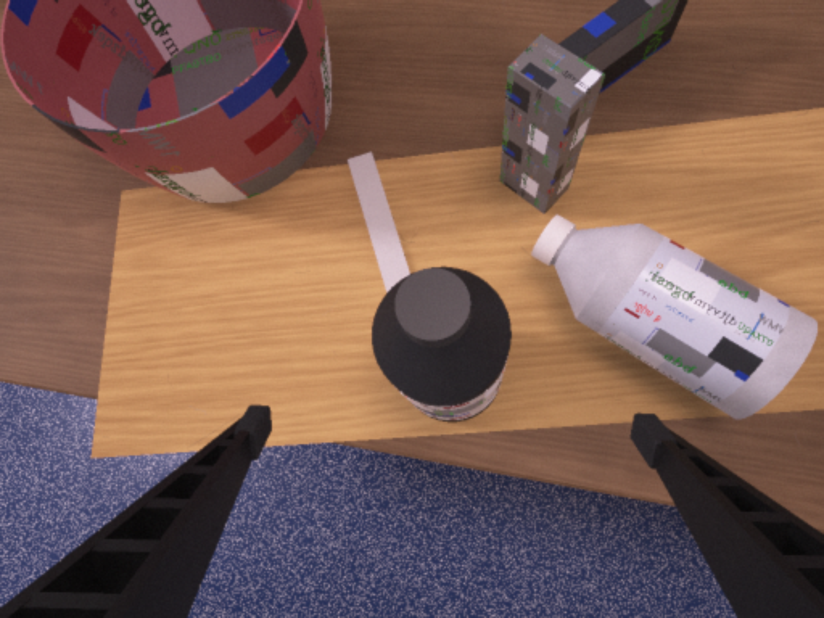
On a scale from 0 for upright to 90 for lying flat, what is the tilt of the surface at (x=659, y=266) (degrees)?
84 degrees
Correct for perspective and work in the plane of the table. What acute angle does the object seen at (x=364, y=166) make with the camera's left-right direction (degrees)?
74 degrees
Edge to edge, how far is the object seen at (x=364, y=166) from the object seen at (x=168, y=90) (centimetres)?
2.8 cm
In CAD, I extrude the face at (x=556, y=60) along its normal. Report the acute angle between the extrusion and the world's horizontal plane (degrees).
90 degrees
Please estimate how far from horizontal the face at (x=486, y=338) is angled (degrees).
56 degrees
